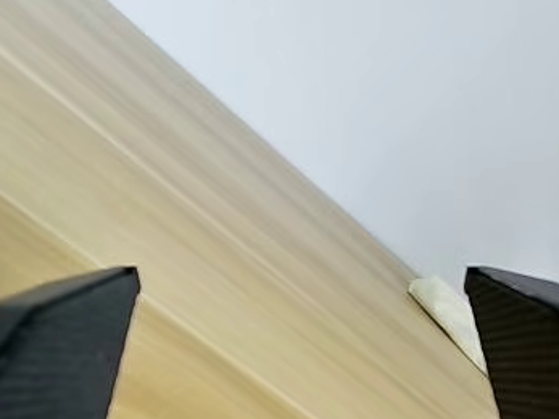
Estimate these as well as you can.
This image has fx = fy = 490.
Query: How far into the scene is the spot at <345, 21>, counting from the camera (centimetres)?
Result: 60.0cm.
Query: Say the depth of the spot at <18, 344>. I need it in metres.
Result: 0.063m.
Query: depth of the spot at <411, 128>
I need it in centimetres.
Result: 65.4cm.
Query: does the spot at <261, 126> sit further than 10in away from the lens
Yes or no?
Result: Yes.
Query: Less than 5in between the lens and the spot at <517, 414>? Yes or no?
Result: Yes.
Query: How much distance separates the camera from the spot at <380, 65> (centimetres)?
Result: 62.2cm.
